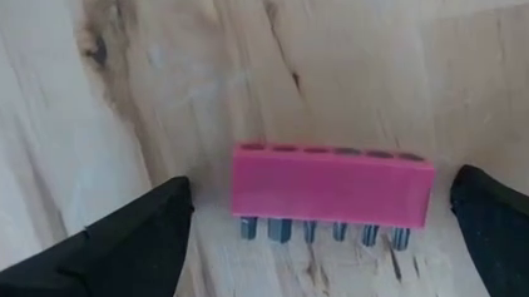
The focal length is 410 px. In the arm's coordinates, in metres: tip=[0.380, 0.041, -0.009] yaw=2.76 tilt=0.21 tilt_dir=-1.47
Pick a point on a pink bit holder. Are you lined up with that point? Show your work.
Pink bit holder: at (331, 186)
Spot straight below the gripper: (332, 203)
Error right in the picture ≈ 0.000 m
Error up in the picture ≈ 0.009 m
Picture right, in the arm's axes = (cos(yaw), sin(yaw)) = (cos(2.76), sin(2.76)) = (-0.928, 0.372)
Picture up, in the arm's axes = (-sin(yaw), cos(yaw)) = (-0.372, -0.928)
Move = error right × picture right + error up × picture up = 0.000 × (-0.928, 0.372) + 0.009 × (-0.372, -0.928) = (-0.003, -0.008) m
Target = tip + move = (0.380, 0.041) + (-0.003, -0.008) = (0.377, 0.033) m
Distance to move = √((-0.003)² + (-0.008)²) = 0.009 m
Lined up (within 0.02 m)? 0.009 < 0.02, so yes
